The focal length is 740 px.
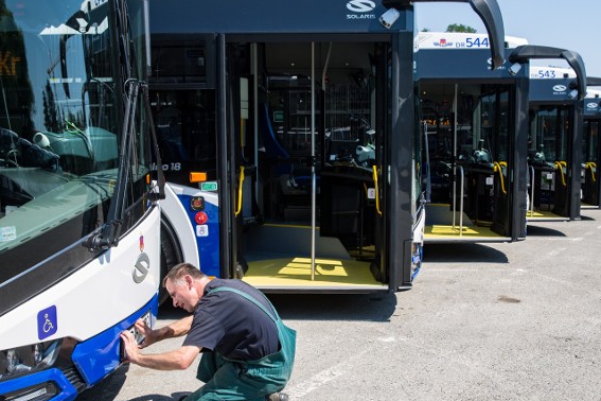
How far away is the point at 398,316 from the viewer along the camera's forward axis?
7.52 meters

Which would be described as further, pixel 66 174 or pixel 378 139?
pixel 378 139

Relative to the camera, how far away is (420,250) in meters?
8.16

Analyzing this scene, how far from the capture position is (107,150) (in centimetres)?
420

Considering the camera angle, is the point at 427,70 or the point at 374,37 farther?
the point at 427,70

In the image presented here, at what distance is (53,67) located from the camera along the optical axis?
371 centimetres

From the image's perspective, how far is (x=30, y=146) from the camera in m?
3.54

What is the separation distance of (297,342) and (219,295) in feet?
7.68

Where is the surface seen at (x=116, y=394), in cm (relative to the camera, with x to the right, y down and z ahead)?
(-130, 136, 513)

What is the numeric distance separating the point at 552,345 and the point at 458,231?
5374 millimetres

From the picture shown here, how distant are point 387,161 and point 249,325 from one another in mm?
3108

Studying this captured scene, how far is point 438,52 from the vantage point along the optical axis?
35.1 ft

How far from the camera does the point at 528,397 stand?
5153mm

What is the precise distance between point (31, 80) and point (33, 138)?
276mm

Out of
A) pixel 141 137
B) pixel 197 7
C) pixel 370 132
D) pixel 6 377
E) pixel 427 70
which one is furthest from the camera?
pixel 427 70

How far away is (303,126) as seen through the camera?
9517 millimetres

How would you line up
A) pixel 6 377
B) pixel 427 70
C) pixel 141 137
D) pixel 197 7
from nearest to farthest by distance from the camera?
pixel 6 377 < pixel 141 137 < pixel 197 7 < pixel 427 70

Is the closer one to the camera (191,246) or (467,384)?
(467,384)

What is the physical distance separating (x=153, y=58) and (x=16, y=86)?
3.49 metres

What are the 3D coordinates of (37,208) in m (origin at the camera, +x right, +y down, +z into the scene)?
(-1.27, 0.04, 3.57)

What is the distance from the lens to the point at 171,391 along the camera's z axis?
5194 millimetres

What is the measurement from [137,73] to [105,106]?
0.55 m

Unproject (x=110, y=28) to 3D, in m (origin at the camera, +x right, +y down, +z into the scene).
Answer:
(-1.09, -0.98, 4.28)
